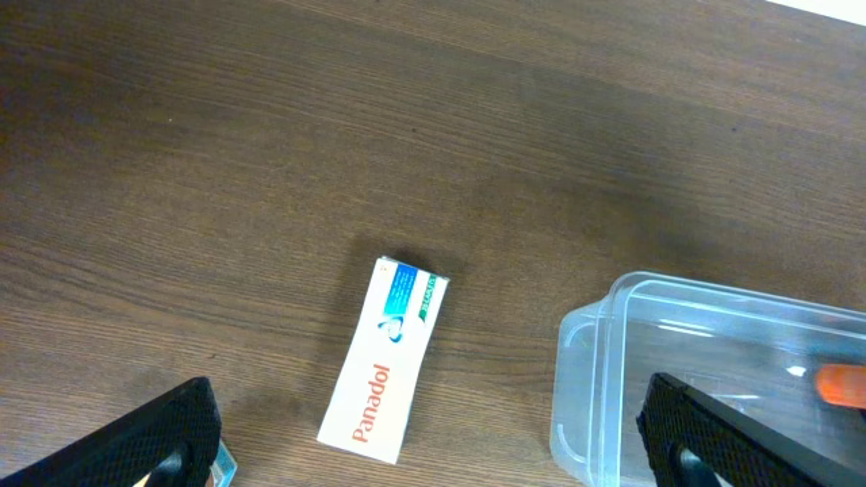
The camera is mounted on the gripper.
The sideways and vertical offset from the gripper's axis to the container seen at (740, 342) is 246mm to the right and 152mm down.
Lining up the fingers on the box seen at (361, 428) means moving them 44mm to the left and 148mm down.
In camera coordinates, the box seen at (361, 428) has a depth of 270mm.
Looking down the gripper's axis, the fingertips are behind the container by 209mm.
